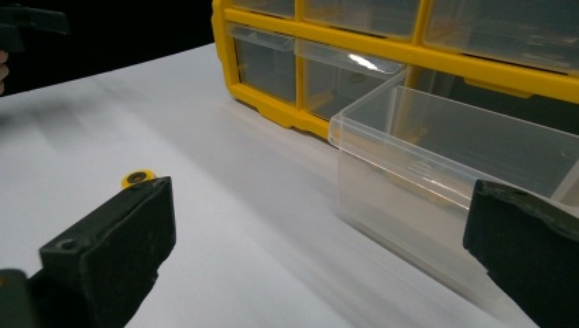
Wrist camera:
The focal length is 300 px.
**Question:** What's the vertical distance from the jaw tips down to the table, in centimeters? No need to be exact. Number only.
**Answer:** 11

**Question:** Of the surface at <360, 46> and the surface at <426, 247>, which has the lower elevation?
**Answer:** surface at <426, 247>

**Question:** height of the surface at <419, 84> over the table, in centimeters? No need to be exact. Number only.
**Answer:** 9

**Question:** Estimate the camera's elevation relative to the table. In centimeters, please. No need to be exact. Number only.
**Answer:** 19

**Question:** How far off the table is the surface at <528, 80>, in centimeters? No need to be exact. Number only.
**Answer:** 11

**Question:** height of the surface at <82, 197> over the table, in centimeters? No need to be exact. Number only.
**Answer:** 0

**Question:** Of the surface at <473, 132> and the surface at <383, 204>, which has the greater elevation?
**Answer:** surface at <473, 132>

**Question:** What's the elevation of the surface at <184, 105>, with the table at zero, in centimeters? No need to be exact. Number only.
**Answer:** 0

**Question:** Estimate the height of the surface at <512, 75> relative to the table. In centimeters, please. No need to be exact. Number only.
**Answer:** 11

